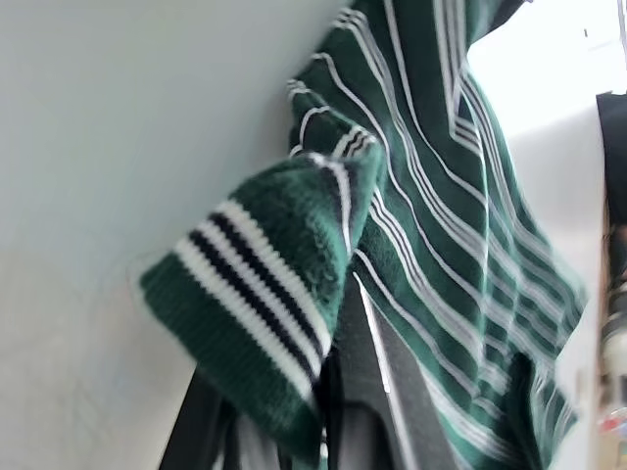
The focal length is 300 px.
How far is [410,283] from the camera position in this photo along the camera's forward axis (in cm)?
13.2

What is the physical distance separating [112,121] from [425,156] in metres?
0.128

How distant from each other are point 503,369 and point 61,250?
0.236m

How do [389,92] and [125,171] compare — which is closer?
[125,171]

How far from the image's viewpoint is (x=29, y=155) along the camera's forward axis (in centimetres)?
6.8

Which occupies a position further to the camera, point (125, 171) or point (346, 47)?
point (346, 47)

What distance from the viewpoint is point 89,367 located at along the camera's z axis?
7.4 cm

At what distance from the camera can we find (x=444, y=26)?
0.420 feet

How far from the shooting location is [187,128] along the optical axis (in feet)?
0.288

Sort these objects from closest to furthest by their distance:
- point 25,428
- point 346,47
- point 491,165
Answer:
point 25,428 → point 346,47 → point 491,165

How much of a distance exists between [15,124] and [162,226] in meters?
0.038

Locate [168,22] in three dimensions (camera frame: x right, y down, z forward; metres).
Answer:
(-0.042, -0.067, 0.086)

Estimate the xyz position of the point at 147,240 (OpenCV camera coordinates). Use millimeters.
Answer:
(-45, -4, 82)

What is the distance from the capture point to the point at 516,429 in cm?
19.6

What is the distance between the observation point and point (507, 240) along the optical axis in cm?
21.5

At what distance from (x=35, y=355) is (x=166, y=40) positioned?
0.090 metres

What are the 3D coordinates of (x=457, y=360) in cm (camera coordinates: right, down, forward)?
(7.0, 5.2, 14.5)

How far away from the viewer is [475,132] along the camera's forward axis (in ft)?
0.501

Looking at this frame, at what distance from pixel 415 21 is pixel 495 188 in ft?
0.425

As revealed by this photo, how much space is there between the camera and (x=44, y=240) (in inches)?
2.75

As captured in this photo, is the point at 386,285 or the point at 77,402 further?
the point at 386,285

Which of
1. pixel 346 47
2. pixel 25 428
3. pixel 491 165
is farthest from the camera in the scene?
pixel 491 165
